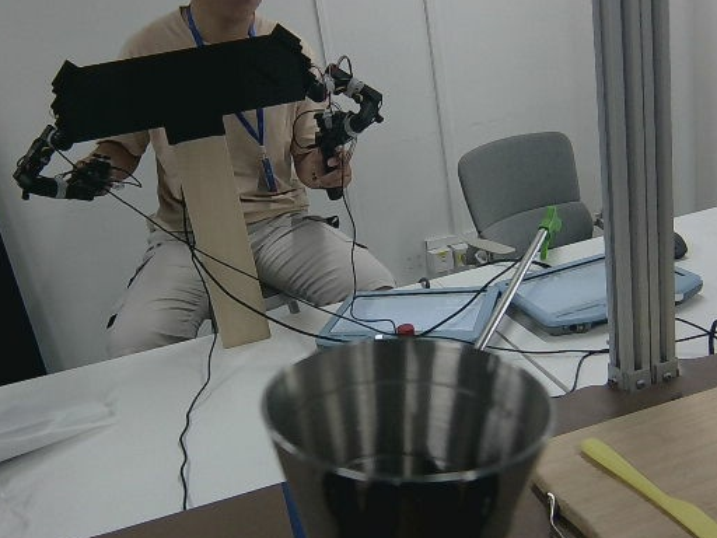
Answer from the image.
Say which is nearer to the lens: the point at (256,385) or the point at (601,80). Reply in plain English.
Of the point at (256,385) and the point at (601,80), nearest the camera position is the point at (601,80).
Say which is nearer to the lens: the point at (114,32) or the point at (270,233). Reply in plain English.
Of the point at (114,32) and the point at (270,233), nearest the camera position is the point at (270,233).
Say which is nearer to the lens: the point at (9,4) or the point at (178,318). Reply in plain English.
Of the point at (9,4) and the point at (178,318), nearest the camera position is the point at (178,318).
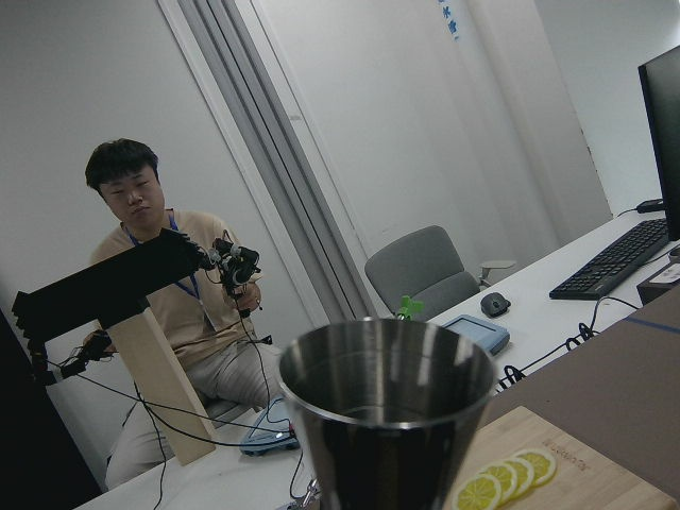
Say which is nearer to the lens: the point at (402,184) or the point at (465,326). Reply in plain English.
Of the point at (402,184) and the point at (465,326), nearest the camera position is the point at (465,326).
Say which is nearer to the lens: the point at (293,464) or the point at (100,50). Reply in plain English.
Of the point at (293,464) and the point at (100,50), nearest the camera position is the point at (293,464).
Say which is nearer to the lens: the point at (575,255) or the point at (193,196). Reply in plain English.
Of the point at (575,255) and the point at (193,196), nearest the camera position is the point at (575,255).
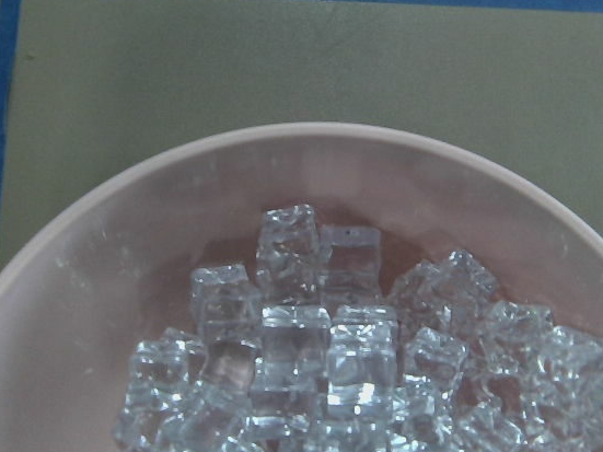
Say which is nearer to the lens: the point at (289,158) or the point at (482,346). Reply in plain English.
Of the point at (289,158) and the point at (482,346), nearest the camera position is the point at (289,158).
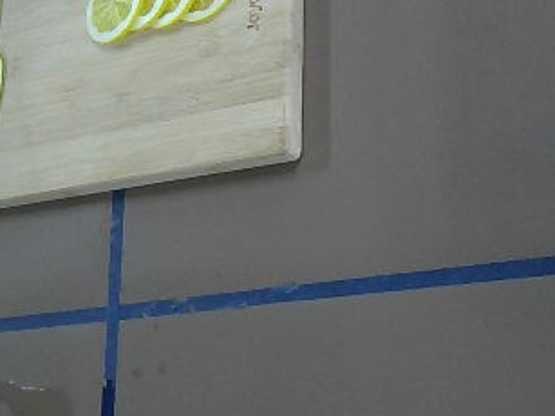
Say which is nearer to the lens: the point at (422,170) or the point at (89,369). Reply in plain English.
Of the point at (422,170) and the point at (89,369), nearest the camera position is the point at (422,170).
